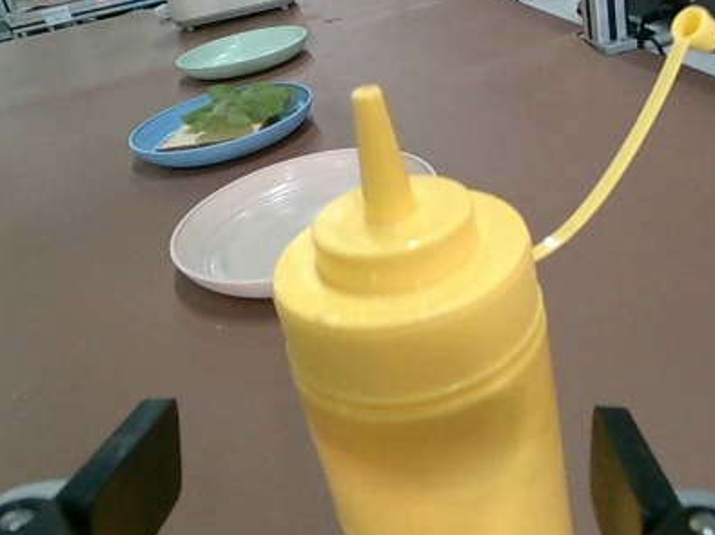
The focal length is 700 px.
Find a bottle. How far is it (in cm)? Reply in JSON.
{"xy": [407, 298], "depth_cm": 14.0}
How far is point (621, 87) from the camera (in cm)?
69.7
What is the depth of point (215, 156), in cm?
67.6
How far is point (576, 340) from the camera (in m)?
0.368
